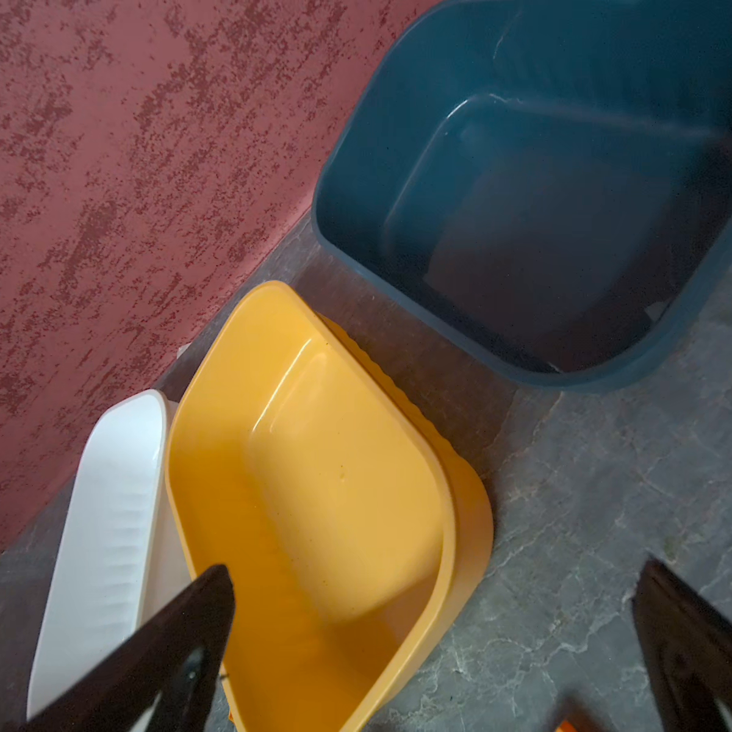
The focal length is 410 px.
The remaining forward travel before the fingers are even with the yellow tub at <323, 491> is 15.7 cm.
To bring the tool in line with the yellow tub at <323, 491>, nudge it left.
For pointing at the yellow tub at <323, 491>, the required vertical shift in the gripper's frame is down.
